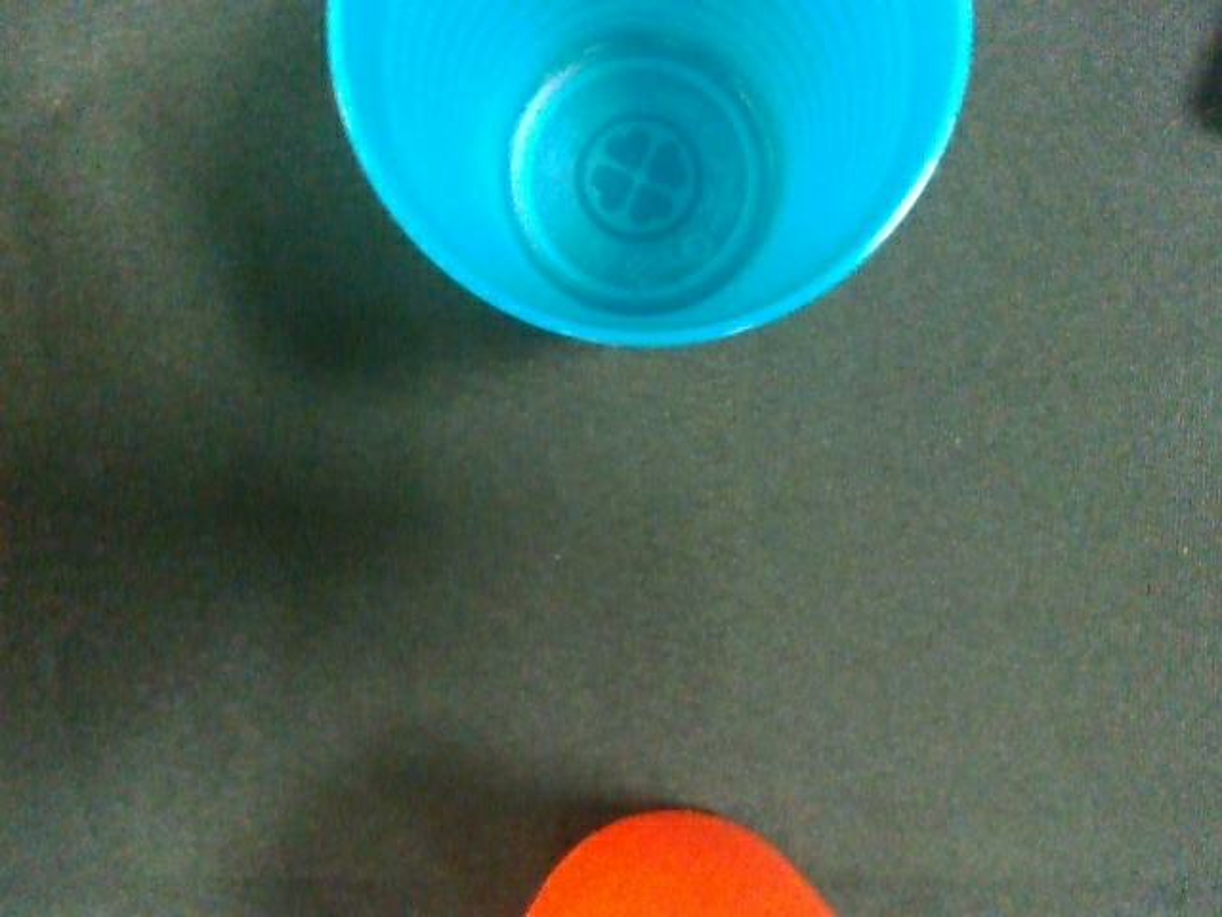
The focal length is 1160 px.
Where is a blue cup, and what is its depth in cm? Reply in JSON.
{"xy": [646, 172], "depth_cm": 22.0}
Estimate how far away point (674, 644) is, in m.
0.22
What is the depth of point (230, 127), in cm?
22.3
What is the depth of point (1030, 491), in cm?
22.3
